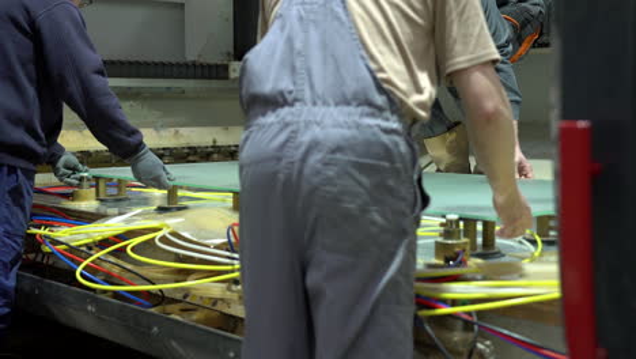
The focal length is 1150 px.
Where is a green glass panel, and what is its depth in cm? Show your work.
Pixel: (434, 182)
Edges: (91, 170), (552, 199)
Apparent size = √((552 - 91)² + (199 - 170)²) = 462 px
Physical size ≈ 133.7 cm
Distance from the camera = focal length × physical size / apparent size = 1150 × 133.7 / 462 = 332.8 cm
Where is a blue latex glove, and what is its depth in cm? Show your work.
Pixel: (150, 169)
Edges: (135, 155), (169, 186)
Apparent size = √((169 - 135)² + (186 - 155)²) = 46 px
Physical size ≈ 14.6 cm
Distance from the camera = focal length × physical size / apparent size = 1150 × 14.6 / 46 = 365.0 cm
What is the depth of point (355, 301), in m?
2.38
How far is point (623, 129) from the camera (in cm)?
184.1
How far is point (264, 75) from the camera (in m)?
2.45
